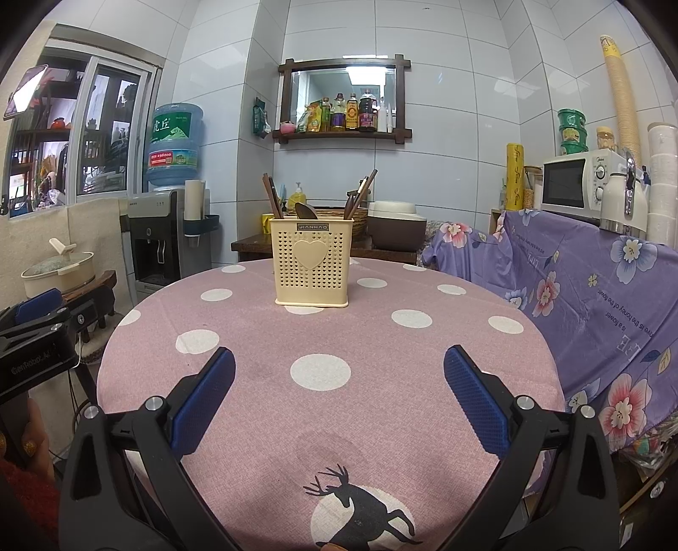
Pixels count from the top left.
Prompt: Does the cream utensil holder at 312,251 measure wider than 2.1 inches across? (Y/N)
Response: Y.

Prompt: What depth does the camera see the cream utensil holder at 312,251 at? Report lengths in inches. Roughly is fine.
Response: That's 17 inches.

